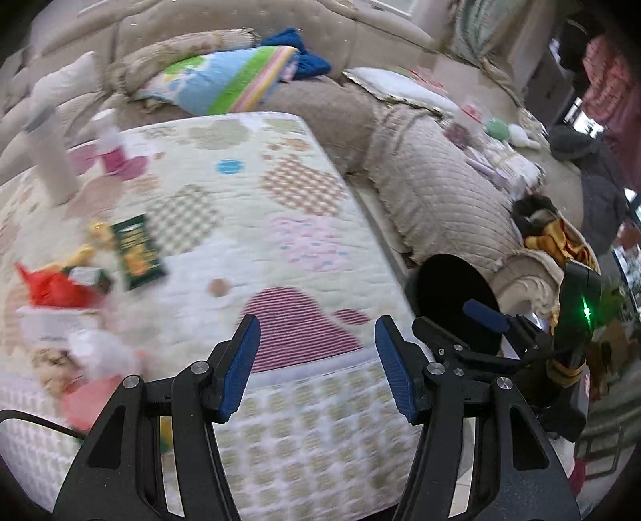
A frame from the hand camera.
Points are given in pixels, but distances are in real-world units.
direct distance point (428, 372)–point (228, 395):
7.0 cm
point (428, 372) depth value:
7.4 cm
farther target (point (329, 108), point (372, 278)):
point (329, 108)
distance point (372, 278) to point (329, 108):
93.4 cm
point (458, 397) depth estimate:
6.0 cm
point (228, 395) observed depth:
7.1 cm
